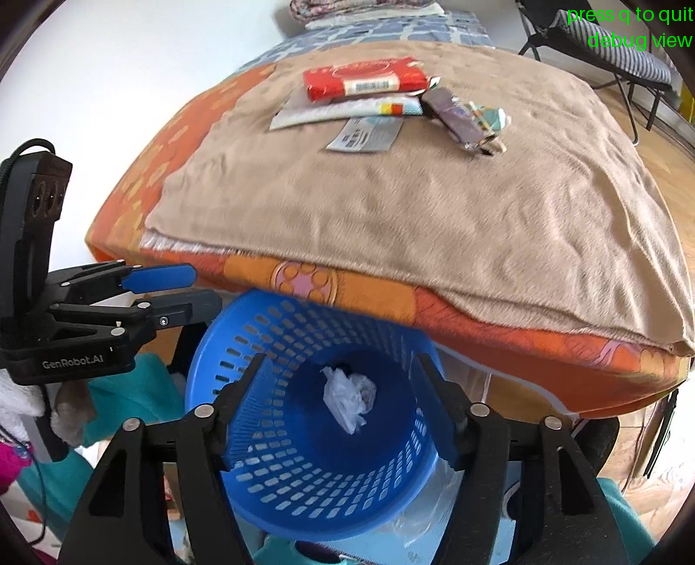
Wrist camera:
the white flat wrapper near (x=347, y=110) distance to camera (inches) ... 9
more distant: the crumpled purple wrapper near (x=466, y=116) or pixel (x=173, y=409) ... pixel (x=173, y=409)
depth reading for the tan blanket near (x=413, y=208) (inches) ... 7
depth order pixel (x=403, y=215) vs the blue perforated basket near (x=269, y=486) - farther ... blue perforated basket near (x=269, y=486)
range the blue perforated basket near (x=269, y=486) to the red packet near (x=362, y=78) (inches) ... 18
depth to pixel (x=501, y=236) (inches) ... 6
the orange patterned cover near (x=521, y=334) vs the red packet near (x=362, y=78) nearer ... orange patterned cover
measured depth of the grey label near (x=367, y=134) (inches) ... 9
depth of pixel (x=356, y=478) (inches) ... 12
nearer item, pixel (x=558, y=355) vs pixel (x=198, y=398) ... pixel (x=558, y=355)
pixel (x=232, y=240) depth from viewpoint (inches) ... 9
